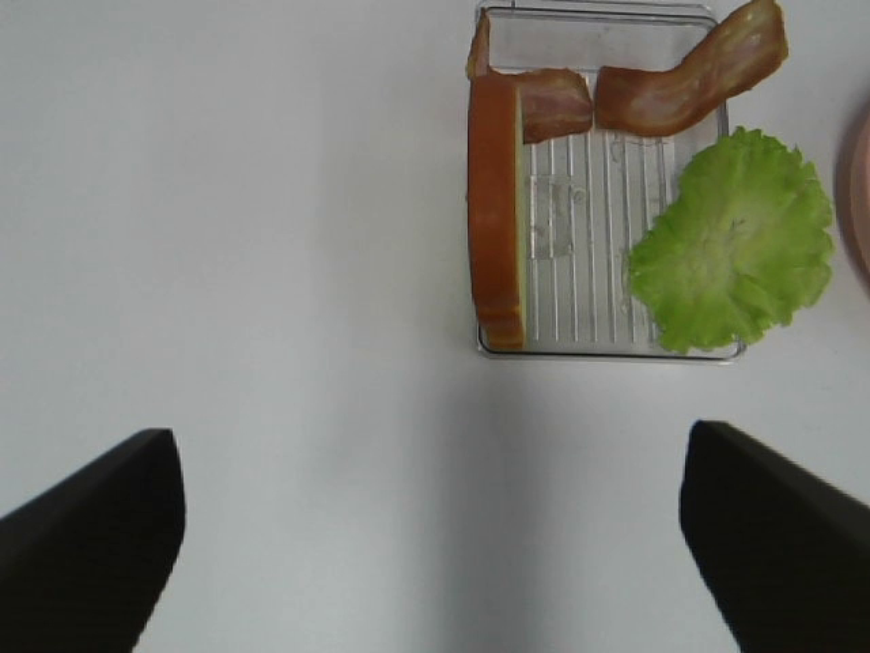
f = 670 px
left-right and up-down from the tool axis to the bread slice at pixel column 496, row 176 (cm; positive means right and up): [+2.7, +2.5]
